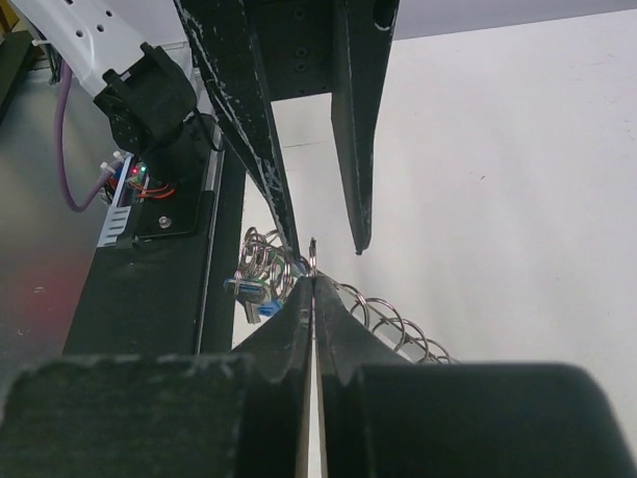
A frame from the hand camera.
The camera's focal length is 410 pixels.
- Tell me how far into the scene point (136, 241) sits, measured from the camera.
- 17.6 inches, roughly.
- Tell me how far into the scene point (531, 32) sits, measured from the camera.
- 23.0 inches, roughly.
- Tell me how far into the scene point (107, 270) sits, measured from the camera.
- 16.9 inches, roughly.
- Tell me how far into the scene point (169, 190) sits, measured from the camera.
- 18.8 inches, roughly.
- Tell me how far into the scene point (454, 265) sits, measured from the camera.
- 15.4 inches, roughly.
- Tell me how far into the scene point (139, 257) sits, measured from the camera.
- 17.1 inches, roughly.
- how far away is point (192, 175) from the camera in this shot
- Depth: 19.0 inches.
